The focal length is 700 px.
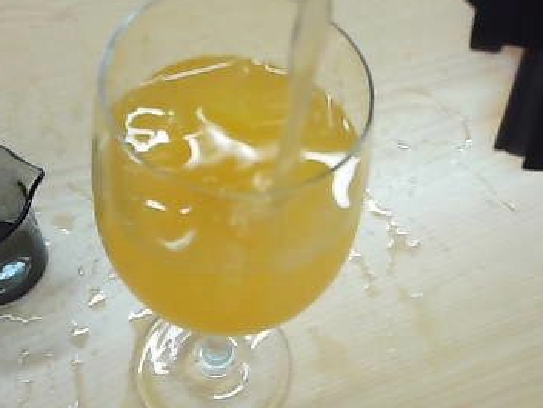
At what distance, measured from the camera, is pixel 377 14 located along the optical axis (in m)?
0.473

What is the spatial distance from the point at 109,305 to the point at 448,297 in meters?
0.174

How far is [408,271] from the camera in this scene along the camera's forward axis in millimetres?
370

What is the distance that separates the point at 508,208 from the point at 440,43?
0.423 feet

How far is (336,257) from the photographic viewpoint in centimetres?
19.5

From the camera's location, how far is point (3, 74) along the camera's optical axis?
0.413 metres

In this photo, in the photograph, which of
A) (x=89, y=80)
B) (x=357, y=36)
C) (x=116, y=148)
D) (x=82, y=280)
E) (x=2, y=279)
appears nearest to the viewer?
(x=116, y=148)

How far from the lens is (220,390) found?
32.4 cm

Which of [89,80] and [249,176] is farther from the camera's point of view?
[89,80]

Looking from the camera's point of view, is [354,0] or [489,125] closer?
[489,125]

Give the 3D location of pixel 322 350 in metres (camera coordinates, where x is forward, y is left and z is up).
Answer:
(0.342, -0.025, -0.072)

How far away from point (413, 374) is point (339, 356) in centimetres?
3.8

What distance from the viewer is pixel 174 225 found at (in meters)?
0.166

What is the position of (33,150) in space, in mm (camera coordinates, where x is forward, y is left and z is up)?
(387, 130, 29)

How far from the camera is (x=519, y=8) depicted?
0.131 metres

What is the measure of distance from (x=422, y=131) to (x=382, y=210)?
65 mm

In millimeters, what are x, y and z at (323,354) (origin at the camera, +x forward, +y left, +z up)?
(341, -26, -75)

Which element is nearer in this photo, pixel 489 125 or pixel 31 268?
pixel 31 268

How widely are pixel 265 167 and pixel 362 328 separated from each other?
18.8 centimetres

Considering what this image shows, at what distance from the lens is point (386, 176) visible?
403 millimetres

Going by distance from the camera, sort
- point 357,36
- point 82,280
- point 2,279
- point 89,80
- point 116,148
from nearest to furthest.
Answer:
point 116,148, point 2,279, point 82,280, point 89,80, point 357,36

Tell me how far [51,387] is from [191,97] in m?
0.190

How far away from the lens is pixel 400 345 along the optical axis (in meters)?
0.347
